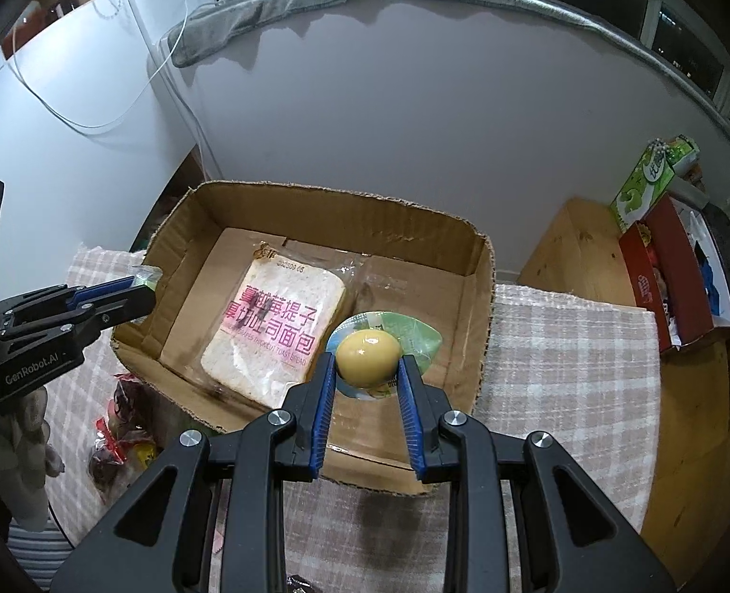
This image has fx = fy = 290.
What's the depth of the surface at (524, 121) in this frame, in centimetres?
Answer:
44.1
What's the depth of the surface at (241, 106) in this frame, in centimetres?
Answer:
50.7
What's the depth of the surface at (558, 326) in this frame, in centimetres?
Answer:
20.7
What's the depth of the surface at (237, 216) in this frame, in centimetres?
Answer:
25.5
